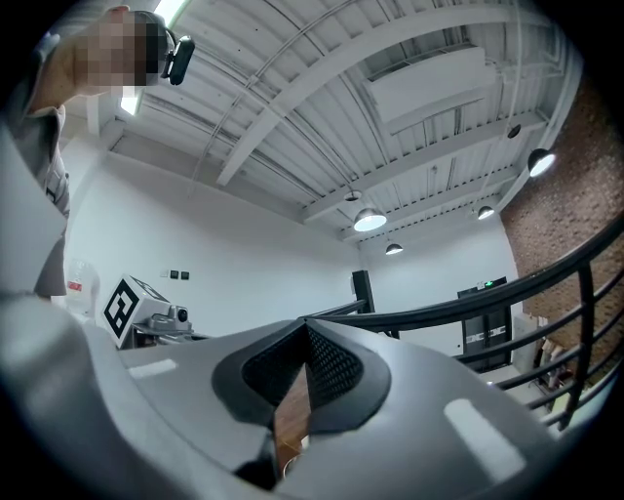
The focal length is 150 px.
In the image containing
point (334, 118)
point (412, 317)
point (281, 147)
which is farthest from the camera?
point (281, 147)

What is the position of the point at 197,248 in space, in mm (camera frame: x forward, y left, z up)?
(1550, 1361, -21)

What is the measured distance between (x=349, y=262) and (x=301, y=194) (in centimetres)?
286.1

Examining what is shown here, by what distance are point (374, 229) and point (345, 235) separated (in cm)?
124.5

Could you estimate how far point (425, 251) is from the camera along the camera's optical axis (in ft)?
14.570

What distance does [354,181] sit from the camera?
259.6cm

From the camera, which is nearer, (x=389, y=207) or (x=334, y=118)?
(x=334, y=118)

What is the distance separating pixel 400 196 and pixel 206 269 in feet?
13.568

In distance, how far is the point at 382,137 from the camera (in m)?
1.724

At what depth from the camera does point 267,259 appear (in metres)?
2.337

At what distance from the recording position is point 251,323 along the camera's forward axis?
1.823 m

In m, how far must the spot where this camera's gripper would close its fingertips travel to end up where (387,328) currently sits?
0.605

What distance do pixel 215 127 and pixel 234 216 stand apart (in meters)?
1.224

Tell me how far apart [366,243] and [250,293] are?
16.779 ft

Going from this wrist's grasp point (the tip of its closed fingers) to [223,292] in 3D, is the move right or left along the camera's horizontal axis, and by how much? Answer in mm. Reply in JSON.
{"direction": "left", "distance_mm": 1072}

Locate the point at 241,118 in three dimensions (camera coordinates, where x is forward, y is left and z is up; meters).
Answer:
(1.324, 0.800, 1.514)

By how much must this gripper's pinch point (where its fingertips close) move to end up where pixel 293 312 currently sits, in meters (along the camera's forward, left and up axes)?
(2.350, 0.258, -1.092)

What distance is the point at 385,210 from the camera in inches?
149.17

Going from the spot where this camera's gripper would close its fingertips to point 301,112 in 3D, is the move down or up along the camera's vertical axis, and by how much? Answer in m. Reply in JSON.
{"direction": "up", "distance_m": 1.639}

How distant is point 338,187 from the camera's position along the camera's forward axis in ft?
9.043

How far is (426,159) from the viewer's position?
1.774 metres

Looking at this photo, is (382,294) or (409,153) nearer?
(409,153)

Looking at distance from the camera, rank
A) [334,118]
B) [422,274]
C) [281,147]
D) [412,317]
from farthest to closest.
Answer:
[422,274]
[281,147]
[334,118]
[412,317]

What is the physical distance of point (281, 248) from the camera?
262.5 centimetres

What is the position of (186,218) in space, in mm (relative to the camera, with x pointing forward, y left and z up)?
(1505, 1516, 354)

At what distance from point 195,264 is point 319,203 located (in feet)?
8.157

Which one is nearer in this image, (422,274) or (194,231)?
(194,231)
